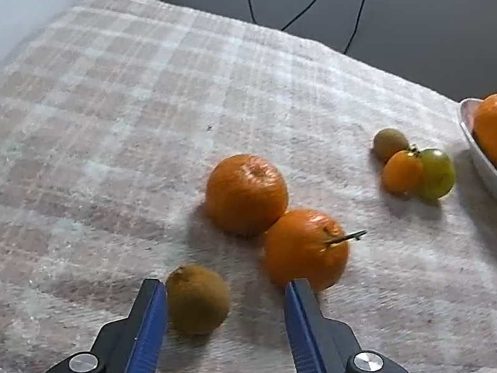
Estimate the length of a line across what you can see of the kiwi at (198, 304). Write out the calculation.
True span: about 2.8 cm
Edges: (195, 265), (202, 336)
Span in the image = sqrt((202 - 195)^2 + (336 - 265)^2) = 71 px
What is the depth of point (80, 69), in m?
0.25
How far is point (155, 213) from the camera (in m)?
0.18
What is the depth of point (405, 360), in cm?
15.6
